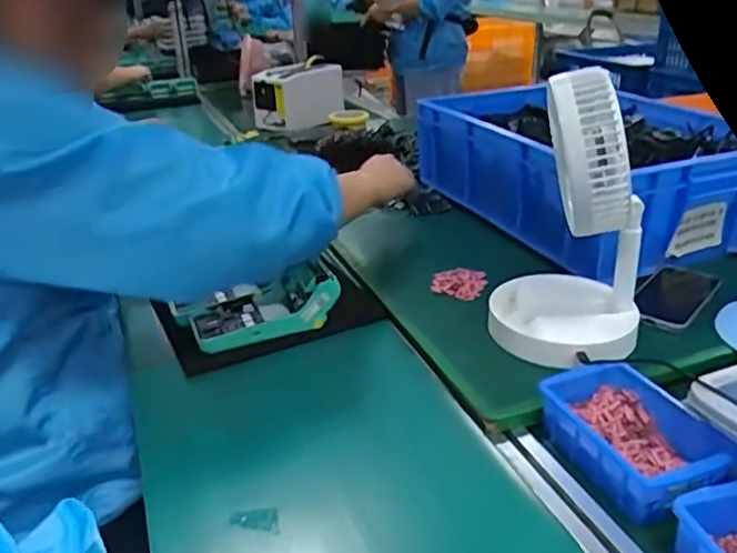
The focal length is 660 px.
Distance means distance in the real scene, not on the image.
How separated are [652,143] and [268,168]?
1.790ft

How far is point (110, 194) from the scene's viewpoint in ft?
1.945

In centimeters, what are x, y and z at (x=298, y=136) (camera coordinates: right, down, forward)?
(-15.6, -31.0, 144.9)

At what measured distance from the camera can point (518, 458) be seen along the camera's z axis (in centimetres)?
58.4

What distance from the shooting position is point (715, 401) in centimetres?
51.3

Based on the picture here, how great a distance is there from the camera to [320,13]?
227.0 centimetres

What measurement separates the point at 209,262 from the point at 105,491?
0.957 ft

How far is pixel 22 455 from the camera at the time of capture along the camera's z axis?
683 millimetres

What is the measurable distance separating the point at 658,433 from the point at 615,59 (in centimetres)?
149.5

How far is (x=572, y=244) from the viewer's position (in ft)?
2.610

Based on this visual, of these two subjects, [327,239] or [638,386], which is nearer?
[638,386]

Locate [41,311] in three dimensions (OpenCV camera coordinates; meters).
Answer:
(-0.326, 0.035, 0.654)

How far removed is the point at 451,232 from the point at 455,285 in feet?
0.924

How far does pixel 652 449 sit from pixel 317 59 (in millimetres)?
1213

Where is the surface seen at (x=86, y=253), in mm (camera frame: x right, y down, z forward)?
(-266, -21, 616)

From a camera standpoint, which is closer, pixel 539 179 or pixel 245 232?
pixel 245 232

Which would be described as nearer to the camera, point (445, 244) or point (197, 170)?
point (197, 170)

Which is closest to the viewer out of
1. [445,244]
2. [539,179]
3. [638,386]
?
[638,386]

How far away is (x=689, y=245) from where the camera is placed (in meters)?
0.814

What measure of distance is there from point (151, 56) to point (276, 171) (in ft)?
5.119

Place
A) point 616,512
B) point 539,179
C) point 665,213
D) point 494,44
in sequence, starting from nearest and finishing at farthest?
1. point 616,512
2. point 665,213
3. point 539,179
4. point 494,44

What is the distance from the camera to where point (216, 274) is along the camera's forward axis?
26.00 inches

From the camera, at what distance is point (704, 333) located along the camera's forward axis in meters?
0.696
